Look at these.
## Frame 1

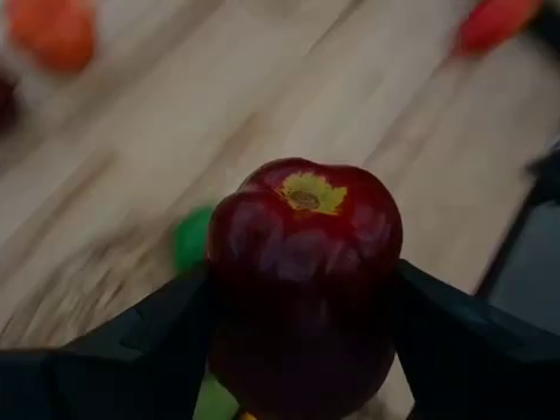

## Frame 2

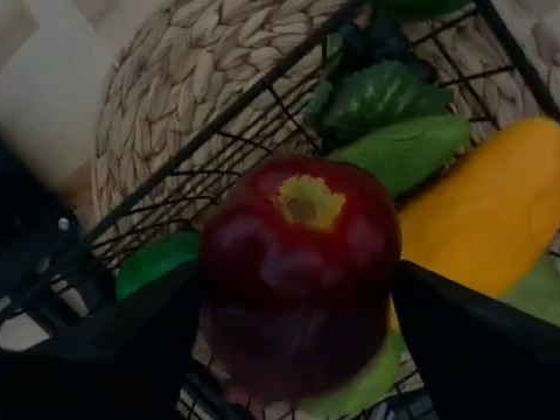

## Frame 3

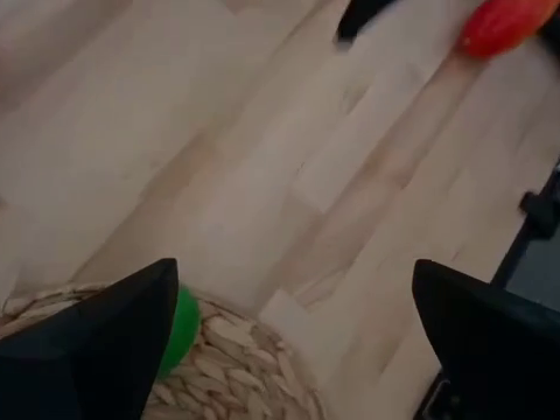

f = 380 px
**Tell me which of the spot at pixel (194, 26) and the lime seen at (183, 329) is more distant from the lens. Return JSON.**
{"answer": "spot at pixel (194, 26)"}

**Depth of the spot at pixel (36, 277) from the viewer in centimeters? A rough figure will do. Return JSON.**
{"answer_cm": 27}

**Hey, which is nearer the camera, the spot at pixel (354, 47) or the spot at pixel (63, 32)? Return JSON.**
{"answer": "spot at pixel (63, 32)"}

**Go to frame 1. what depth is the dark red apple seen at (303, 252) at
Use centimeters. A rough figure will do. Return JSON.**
{"answer_cm": 9}

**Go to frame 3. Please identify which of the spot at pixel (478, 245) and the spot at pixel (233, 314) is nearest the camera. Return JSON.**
{"answer": "spot at pixel (233, 314)"}

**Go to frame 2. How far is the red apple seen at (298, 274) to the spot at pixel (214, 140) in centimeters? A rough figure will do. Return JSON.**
{"answer_cm": 21}

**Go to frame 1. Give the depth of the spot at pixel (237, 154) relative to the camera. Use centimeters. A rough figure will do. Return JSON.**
{"answer_cm": 41}

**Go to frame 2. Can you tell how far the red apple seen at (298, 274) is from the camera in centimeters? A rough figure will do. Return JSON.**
{"answer_cm": 9}

